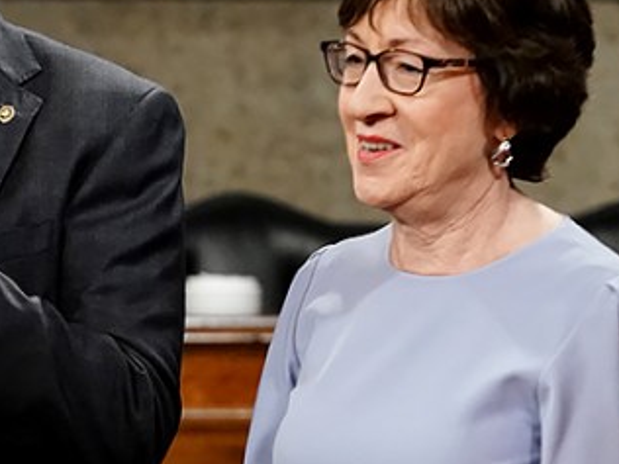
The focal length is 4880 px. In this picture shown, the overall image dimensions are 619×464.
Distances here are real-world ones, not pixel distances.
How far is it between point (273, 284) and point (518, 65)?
5.95 meters

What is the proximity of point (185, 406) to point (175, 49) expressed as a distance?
6.89 m

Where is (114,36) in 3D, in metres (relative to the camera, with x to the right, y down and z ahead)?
(-0.59, -0.59, 14.76)

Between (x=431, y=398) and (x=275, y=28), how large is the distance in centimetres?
1034

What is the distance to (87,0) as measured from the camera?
14745 millimetres

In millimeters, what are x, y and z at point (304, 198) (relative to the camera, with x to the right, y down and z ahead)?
(-15, -101, 14766)

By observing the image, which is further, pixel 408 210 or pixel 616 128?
pixel 616 128

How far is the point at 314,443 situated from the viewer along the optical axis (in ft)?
14.9

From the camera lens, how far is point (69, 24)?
1473 cm

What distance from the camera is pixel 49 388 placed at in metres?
4.18

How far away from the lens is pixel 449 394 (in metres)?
4.47

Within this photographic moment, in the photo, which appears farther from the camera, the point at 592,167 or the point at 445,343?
the point at 592,167

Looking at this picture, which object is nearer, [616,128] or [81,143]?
[81,143]

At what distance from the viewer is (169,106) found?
4.62 metres

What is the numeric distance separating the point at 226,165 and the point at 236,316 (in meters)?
5.96

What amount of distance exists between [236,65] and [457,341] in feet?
33.7

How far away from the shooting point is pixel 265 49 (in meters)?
14.8

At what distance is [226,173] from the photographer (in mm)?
14739

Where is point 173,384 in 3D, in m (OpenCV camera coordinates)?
(-0.13, 0.14, 4.49)

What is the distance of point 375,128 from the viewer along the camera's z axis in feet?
15.1

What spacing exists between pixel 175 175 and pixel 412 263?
0.28 meters
